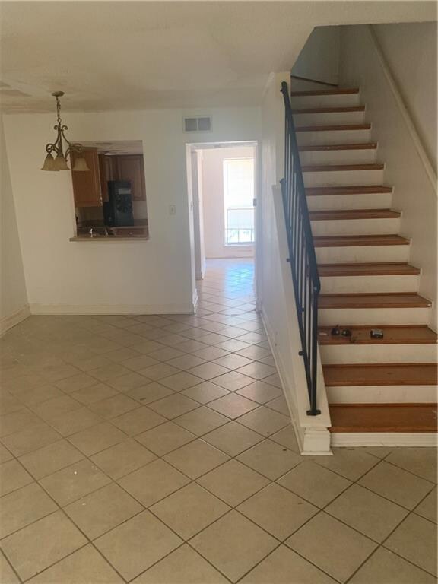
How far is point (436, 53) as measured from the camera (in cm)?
266

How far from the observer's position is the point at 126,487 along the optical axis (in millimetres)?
2104

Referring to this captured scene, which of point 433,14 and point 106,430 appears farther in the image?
point 106,430

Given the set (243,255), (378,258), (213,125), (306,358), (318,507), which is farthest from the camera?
(243,255)

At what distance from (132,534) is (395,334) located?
76.7 inches

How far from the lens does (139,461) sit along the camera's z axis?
231cm

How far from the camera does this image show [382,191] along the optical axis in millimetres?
3457

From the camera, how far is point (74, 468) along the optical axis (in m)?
2.27

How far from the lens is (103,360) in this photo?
374cm

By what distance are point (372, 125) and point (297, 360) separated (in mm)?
2526

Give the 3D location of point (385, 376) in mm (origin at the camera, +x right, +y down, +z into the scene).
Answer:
(1018, 512, 2562)

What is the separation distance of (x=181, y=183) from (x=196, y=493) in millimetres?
3531

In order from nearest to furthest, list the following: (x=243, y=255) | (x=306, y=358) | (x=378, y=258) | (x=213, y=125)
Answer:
(x=306, y=358) < (x=378, y=258) < (x=213, y=125) < (x=243, y=255)

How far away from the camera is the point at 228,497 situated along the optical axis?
2.01 metres

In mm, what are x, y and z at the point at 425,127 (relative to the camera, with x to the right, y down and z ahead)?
(1410, -1124, 2869)

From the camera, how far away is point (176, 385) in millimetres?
3205

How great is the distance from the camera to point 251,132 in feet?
15.1

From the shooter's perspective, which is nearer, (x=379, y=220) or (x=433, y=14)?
(x=433, y=14)

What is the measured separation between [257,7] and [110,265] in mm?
3539

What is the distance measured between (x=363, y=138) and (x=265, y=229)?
48.7 inches

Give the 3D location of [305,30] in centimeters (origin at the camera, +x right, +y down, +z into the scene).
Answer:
(48, -144, 232)

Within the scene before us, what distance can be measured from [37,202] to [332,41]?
4.00 meters

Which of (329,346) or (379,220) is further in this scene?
(379,220)
